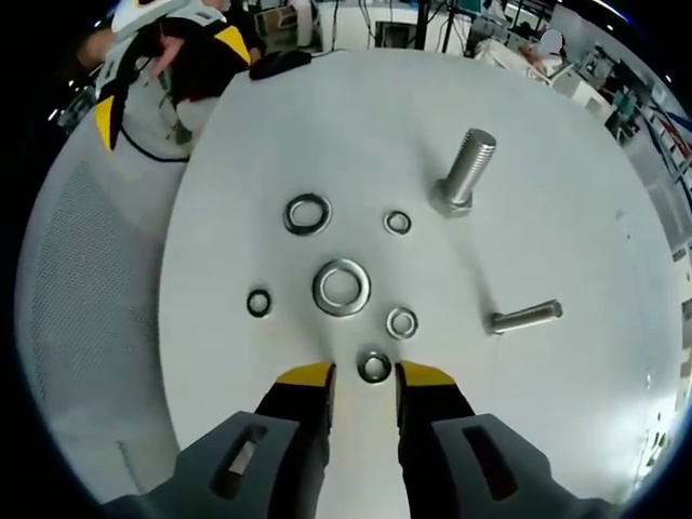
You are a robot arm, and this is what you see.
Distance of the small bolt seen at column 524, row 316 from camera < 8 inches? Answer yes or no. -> yes
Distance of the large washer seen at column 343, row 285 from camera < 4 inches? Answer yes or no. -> no
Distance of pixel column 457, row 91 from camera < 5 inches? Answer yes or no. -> no
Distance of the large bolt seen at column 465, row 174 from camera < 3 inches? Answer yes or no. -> no
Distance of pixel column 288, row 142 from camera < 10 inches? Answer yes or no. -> yes
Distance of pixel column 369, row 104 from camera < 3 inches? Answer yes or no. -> no
